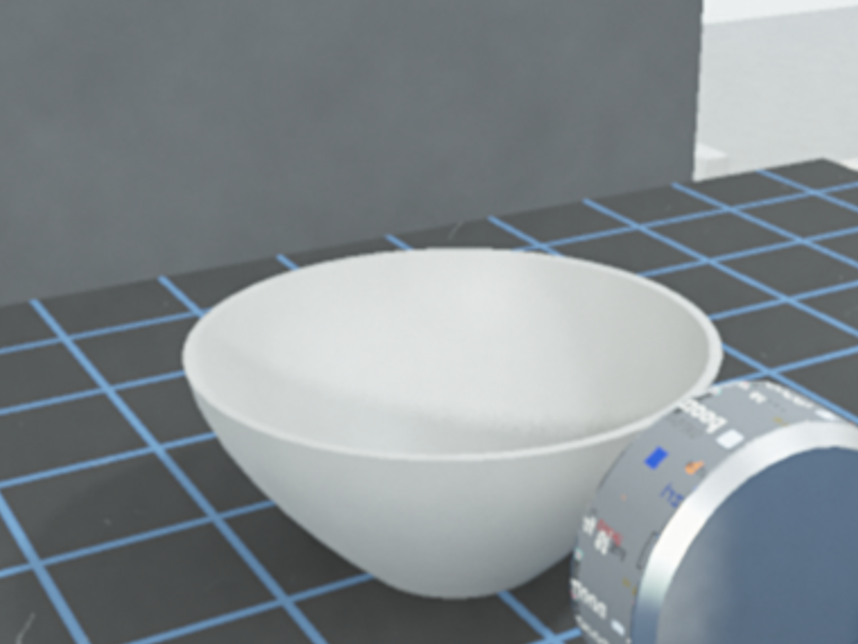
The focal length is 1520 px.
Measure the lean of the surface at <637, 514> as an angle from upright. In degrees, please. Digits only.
34

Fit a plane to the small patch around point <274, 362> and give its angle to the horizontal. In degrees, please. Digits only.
60

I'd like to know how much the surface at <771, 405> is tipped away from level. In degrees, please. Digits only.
6

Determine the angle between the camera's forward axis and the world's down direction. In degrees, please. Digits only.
68

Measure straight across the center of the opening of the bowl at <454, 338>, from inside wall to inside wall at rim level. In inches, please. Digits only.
6

